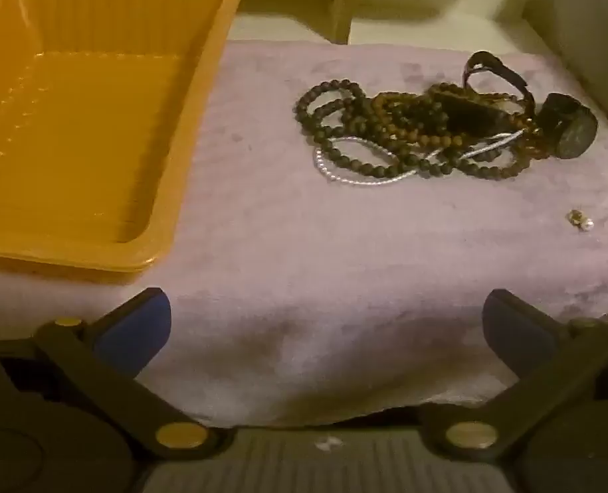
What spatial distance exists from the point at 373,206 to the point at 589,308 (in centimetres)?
16.4

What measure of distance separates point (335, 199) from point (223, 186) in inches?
2.68

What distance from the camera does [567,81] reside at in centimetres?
40.7

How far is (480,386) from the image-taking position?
0.285 metres

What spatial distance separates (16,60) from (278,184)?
0.249m

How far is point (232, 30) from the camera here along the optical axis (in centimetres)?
41.6

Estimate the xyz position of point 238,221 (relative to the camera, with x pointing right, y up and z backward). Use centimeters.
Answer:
(-3.7, 1.4, -28.0)

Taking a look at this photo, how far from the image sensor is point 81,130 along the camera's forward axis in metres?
0.314

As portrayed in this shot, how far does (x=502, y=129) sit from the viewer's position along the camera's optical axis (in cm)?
33.2

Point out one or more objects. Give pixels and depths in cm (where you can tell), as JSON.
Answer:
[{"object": "lilac cloth", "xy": [327, 258], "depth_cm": 27.3}, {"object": "black watch", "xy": [570, 135], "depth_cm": 33.0}, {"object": "empty orange tray", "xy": [28, 125], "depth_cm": 31.2}, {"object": "small pearl earring", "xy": [581, 219], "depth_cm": 30.3}, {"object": "white pearl strand", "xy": [363, 182]}]

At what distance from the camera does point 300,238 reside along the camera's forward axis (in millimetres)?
279

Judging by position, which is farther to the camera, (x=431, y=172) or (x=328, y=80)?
(x=328, y=80)

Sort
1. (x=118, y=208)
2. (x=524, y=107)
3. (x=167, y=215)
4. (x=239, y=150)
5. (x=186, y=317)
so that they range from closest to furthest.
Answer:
1. (x=167, y=215)
2. (x=186, y=317)
3. (x=118, y=208)
4. (x=239, y=150)
5. (x=524, y=107)

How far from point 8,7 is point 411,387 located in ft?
1.340

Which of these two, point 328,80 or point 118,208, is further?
point 328,80

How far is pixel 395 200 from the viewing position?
302 mm

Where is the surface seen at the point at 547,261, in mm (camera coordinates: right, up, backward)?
(151, -13, -284)

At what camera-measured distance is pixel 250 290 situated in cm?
25.7
